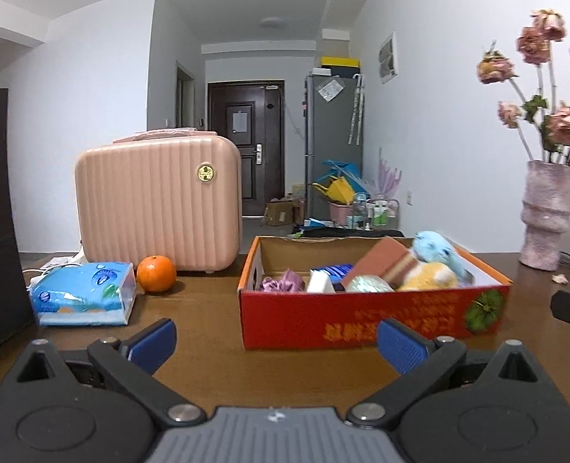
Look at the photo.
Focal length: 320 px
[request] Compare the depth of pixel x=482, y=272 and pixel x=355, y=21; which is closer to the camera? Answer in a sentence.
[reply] Pixel x=482, y=272 is nearer.
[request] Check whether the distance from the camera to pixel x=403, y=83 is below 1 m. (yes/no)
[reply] no
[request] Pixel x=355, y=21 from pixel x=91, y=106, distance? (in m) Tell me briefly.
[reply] Around 2.85 m, point to point.
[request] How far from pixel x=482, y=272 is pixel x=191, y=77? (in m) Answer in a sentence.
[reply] It comes to 4.13 m.
